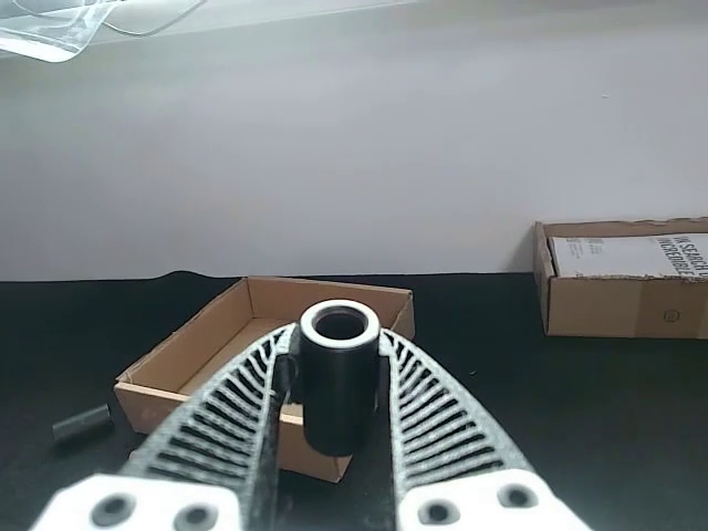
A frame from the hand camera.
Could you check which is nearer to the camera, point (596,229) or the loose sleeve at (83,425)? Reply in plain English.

Of the two, point (596,229) and the loose sleeve at (83,425), the one nearest the camera is the loose sleeve at (83,425).

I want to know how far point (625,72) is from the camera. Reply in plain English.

The range from the camera to point (625,72) is 40.3 centimetres.

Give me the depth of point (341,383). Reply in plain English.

Along the camera's viewing axis, point (341,383) is 12.4 centimetres out.

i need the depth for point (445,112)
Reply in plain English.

Relative to the camera, point (445,112) sits at a depth of 44.0 centimetres.

